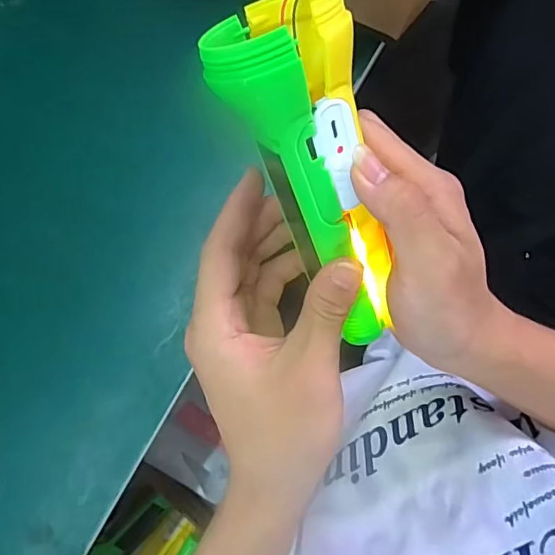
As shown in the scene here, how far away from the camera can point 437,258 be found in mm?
196

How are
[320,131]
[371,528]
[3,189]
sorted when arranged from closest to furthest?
[320,131] < [371,528] < [3,189]

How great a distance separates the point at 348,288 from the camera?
0.21 meters

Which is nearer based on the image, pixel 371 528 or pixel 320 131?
pixel 320 131

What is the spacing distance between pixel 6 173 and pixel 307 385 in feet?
1.00

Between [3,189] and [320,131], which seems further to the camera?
[3,189]

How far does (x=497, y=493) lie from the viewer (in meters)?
0.24

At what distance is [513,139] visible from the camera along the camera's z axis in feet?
1.29

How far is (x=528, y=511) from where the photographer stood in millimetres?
228

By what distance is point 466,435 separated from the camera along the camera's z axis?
0.887 feet

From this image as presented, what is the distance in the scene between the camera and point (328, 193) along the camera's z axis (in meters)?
0.20

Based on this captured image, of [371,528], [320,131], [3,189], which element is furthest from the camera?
[3,189]

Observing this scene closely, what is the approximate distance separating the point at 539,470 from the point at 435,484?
0.160 ft

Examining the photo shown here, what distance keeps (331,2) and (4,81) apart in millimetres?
293

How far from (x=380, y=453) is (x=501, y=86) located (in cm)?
29.8

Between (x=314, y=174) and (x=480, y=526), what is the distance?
6.72 inches

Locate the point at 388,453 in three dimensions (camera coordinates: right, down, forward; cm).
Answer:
(6.0, 9.3, 29.0)

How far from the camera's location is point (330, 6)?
163 millimetres

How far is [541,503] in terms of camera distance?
22.7cm

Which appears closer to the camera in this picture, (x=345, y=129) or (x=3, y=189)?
(x=345, y=129)

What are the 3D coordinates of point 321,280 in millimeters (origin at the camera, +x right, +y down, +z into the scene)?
(19, -1, 215)

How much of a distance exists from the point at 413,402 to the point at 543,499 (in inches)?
3.32

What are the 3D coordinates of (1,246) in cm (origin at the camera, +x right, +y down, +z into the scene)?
(-21.9, -2.7, 38.6)
